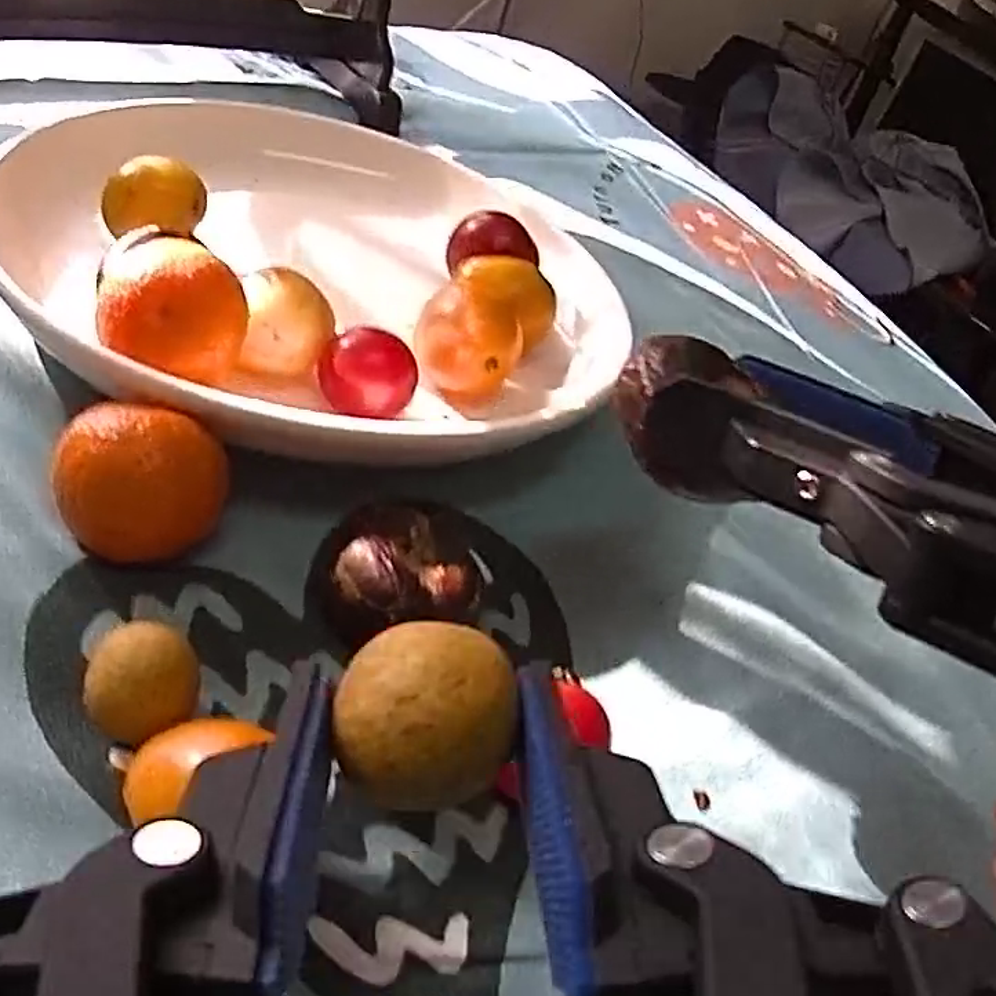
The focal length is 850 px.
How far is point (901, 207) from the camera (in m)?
1.05
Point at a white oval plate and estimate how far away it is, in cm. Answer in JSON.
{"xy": [346, 206], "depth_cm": 39.6}
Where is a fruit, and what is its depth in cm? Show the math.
Position in the image: (140, 480)
Edge pixels: (138, 404), (138, 563)
Apparent span = 563 - 404 = 159 px
True span ~ 3.9 cm
Depth = focal length * true span / apparent span = 850 * 3.9 / 159 = 20.8 cm
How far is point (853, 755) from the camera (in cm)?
23.3
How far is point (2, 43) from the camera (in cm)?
46.3
